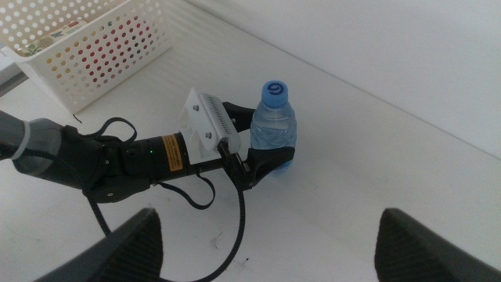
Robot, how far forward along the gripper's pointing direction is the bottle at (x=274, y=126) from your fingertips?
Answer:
About 33.1cm.
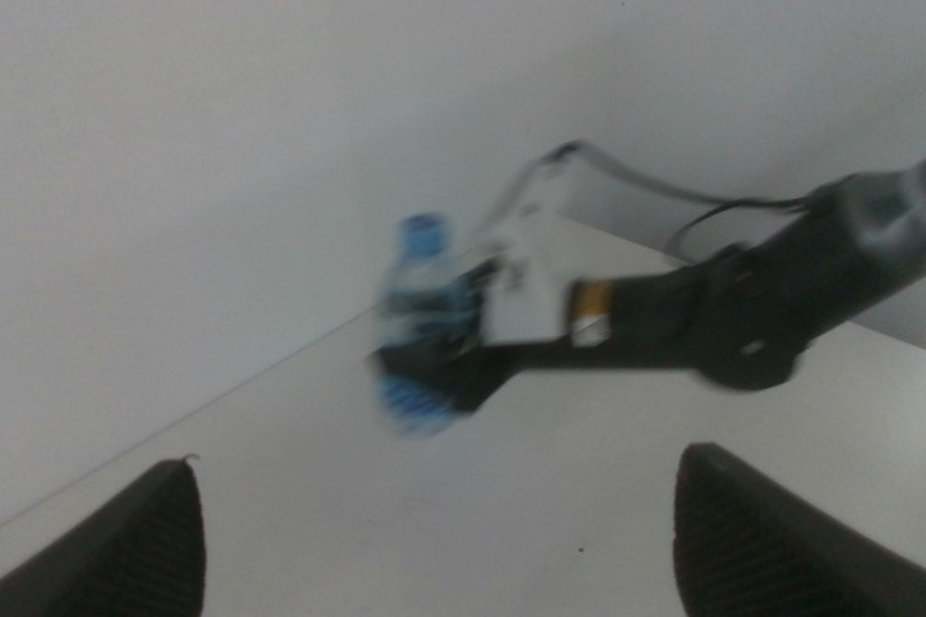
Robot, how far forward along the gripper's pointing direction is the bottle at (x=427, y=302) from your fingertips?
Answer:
About 35.3cm.
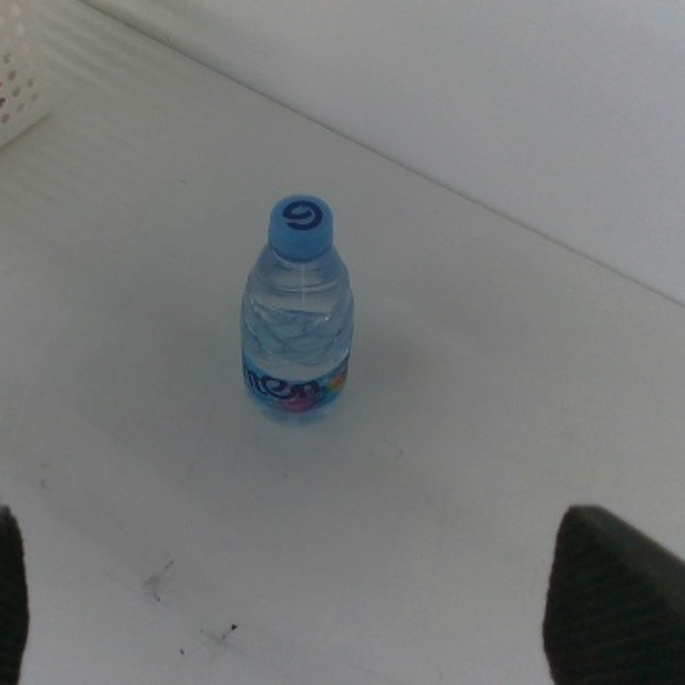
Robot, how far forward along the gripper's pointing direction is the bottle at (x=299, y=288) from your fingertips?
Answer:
About 32.7cm.
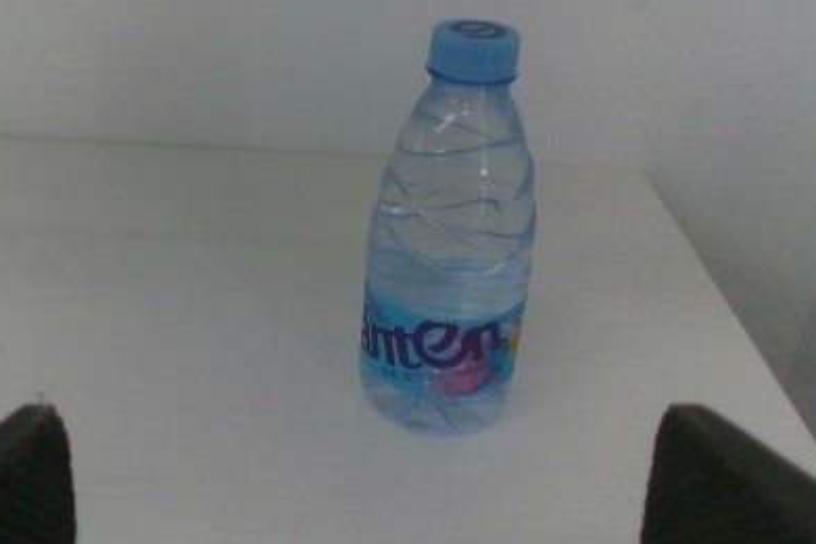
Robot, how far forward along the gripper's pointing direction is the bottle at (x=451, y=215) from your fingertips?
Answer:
About 23.0cm.
